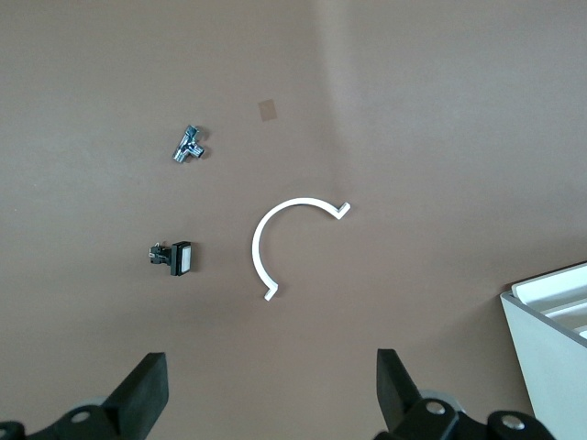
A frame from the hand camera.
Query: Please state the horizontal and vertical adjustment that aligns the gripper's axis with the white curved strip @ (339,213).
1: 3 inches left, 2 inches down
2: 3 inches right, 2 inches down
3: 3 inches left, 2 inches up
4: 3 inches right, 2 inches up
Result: 4
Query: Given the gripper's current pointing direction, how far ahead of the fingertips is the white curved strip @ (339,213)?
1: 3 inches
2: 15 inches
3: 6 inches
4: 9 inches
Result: 2
